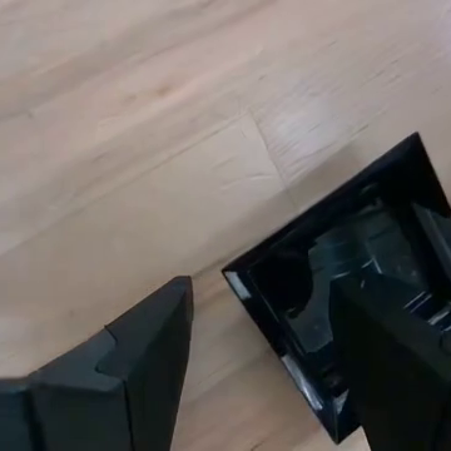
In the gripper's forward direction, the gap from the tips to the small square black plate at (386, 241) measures 11 millimeters.
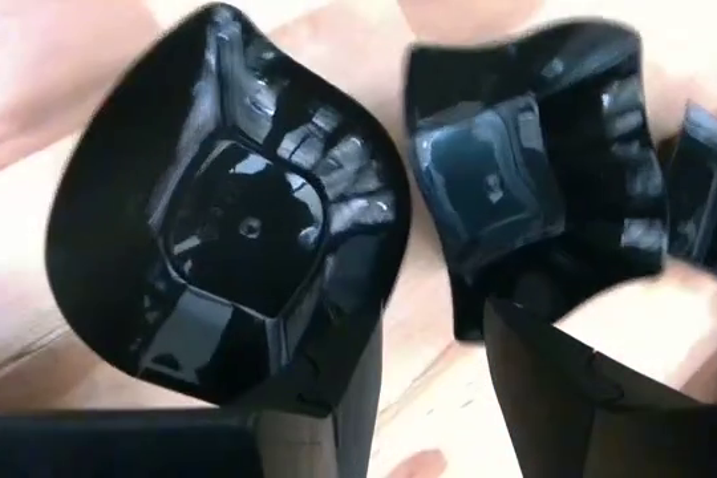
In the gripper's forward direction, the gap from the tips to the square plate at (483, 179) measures 19 millimeters.
